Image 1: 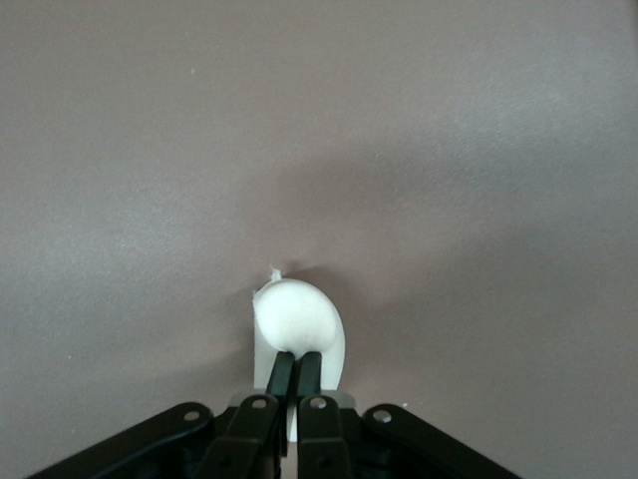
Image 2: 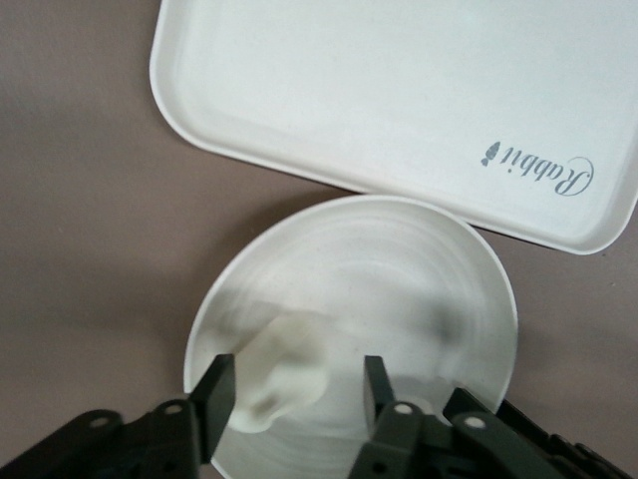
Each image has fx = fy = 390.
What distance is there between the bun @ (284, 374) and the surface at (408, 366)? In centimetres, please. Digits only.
8.6
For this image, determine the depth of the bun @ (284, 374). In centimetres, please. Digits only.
20.5
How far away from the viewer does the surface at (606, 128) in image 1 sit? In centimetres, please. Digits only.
18.6
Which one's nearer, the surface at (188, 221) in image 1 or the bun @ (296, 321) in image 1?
bun @ (296, 321) in image 1
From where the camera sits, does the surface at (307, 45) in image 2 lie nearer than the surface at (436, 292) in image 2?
Yep
